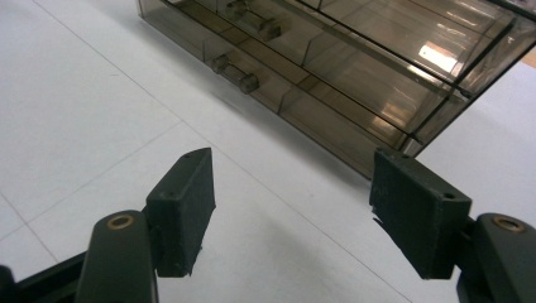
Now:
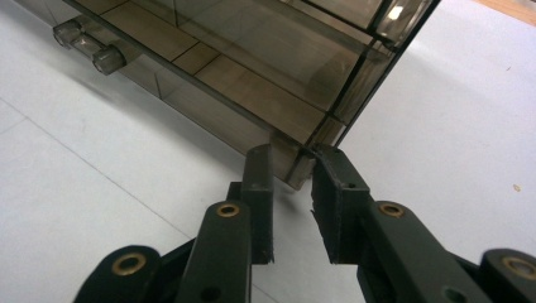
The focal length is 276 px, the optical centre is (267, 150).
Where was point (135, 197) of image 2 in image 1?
[262, 183]
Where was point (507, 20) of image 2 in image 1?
out of view
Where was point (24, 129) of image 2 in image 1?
[182, 128]
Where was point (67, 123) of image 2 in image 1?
[209, 126]
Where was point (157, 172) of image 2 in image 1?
[275, 167]
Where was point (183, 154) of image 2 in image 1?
[292, 156]
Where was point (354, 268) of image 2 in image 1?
hidden
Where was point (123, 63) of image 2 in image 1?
[257, 86]
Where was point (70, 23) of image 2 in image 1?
[223, 57]
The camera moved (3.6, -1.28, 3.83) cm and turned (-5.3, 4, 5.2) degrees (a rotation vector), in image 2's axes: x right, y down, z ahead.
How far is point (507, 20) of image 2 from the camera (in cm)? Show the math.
In image 1: out of view, so can't triangulate
Estimated depth: about 24.6 cm
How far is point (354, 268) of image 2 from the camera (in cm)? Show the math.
In image 1: hidden, so can't triangulate
Estimated depth: about 11.2 cm
